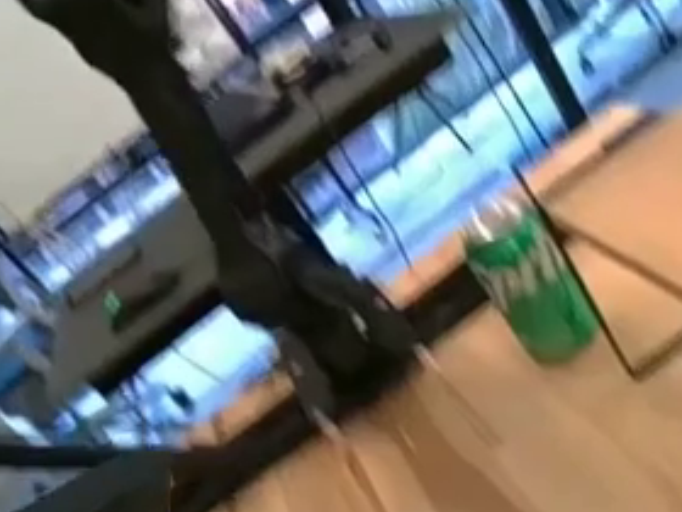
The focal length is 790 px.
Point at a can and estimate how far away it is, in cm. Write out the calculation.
Pixel: (520, 266)
Edge pixels: (484, 206), (573, 355)
Size in the image = √((573 - 484)² + (355 - 206)²) = 174 px
Actual size ≈ 13.2 cm
Distance = focal length × actual size / size in the image = 790 × 13.2 / 174 = 59.9 cm
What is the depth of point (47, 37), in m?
2.925
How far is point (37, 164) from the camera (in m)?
3.090
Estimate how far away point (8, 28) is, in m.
2.878
